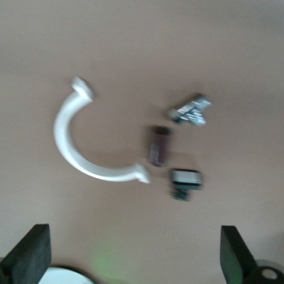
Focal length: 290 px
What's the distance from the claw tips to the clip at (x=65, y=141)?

12.6 in

